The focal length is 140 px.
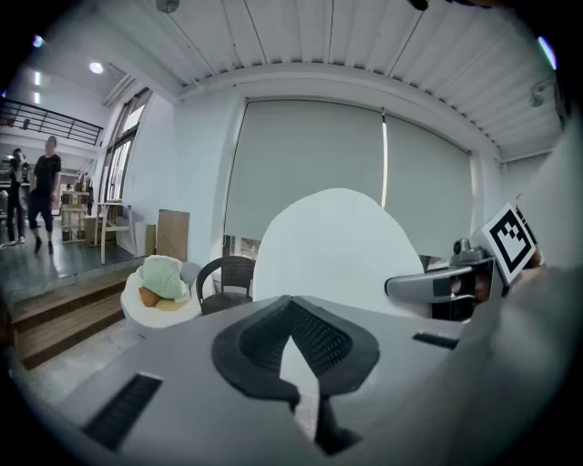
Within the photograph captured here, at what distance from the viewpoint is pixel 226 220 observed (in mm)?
1567

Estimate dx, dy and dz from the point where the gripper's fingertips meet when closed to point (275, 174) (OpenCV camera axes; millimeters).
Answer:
(-181, -691, 1352)

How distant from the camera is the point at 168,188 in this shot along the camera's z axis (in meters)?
1.43

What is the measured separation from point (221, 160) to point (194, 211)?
2.165 feet

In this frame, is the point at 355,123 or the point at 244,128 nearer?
the point at 355,123

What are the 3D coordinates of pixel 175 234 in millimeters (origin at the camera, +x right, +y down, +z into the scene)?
(-1461, 38, 1440)

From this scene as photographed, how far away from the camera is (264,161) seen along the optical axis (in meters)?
1.47

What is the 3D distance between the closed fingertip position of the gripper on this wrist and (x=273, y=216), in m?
1.41

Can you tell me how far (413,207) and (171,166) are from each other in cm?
309.7

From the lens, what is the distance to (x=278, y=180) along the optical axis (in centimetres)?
146.2

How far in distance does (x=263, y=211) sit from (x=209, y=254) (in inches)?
30.92

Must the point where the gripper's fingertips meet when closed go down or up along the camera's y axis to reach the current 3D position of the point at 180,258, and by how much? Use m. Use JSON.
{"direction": "down", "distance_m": 0.281}

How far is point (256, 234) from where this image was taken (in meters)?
1.53

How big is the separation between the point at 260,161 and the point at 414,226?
197.1 centimetres

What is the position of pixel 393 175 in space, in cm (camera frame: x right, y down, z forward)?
(116.5, -64.4, 129.9)

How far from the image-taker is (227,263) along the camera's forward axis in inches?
45.94

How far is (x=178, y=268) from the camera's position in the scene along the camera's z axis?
1.28 m

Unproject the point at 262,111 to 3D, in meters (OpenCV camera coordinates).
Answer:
(-0.366, -1.561, 1.434)

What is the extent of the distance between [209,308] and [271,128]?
1.96 m

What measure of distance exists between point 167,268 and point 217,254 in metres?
0.58

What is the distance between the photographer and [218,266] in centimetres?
112.0

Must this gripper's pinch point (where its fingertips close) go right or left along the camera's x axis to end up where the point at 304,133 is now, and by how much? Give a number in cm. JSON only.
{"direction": "right", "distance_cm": 15.0}

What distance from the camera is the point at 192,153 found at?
135.1 centimetres
